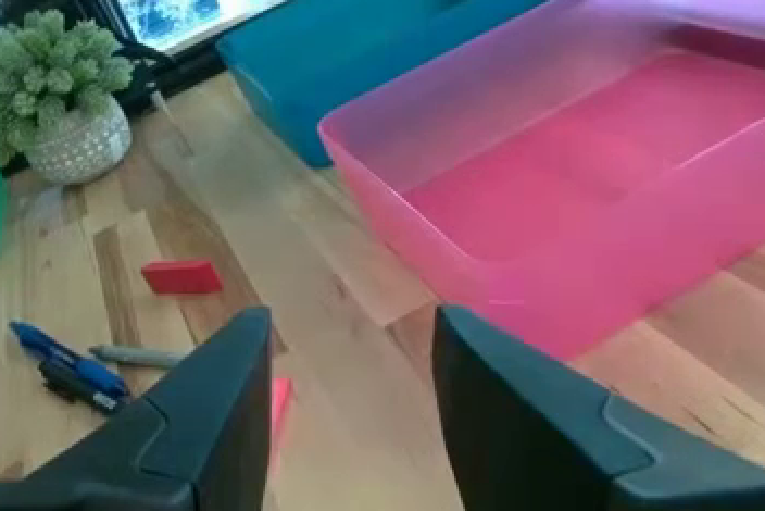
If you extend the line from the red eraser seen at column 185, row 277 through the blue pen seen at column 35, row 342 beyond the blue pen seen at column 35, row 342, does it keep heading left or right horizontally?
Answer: Left
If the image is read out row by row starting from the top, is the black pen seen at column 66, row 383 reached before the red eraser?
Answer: No
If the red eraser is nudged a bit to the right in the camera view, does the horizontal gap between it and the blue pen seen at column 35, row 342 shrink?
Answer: No
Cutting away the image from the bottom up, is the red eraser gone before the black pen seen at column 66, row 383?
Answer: No
